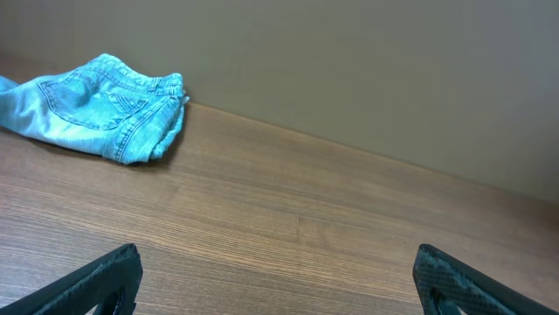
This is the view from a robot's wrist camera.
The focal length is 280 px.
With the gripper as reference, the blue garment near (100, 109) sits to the left.
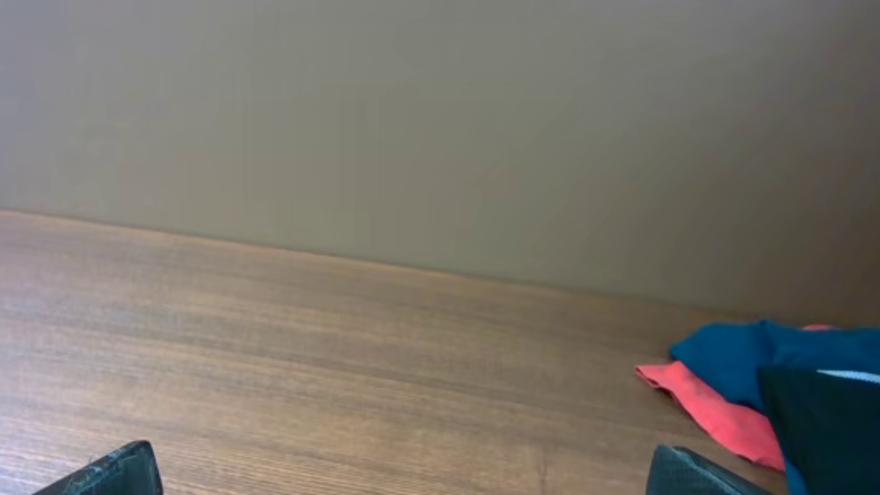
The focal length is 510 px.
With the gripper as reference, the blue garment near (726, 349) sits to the right.
